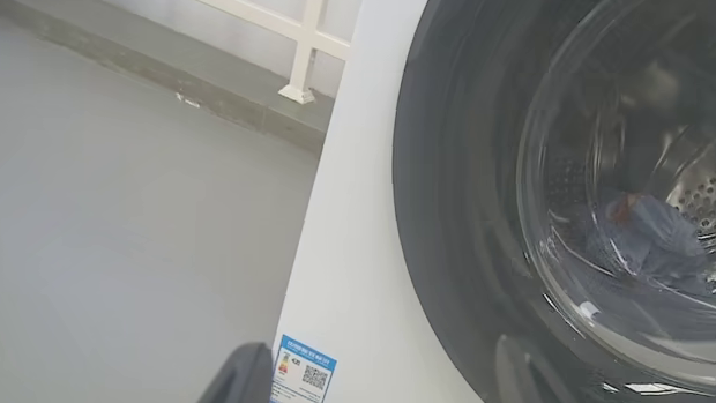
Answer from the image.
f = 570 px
Relative to the camera, point [573, 353] sits at a depth of 44.8 cm.
Point [268, 91] is at a depth of 131.7 cm.
A straight line from point [573, 353] to point [17, 378] would be 57.9 cm long.
Looking at point [320, 86] and point [517, 198], the one further back is point [320, 86].
The distance from point [320, 86] to point [556, 248] is 93.0 cm.
The depth of point [17, 378] minus the depth of point [611, 139] comes out to 16.9 cm.
